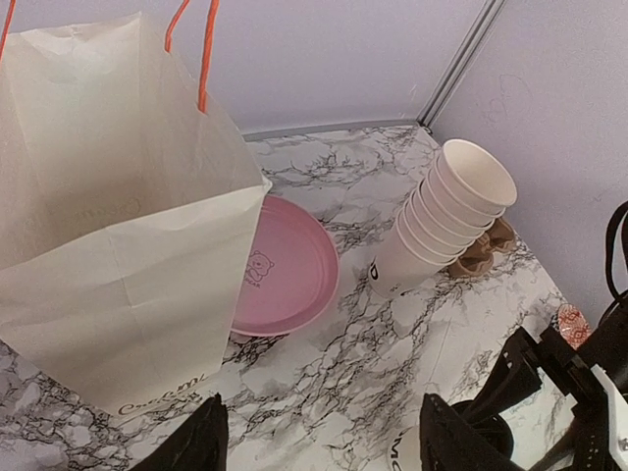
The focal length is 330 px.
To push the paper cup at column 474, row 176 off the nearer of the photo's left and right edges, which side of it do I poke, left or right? left
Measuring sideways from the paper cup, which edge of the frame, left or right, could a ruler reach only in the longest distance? left
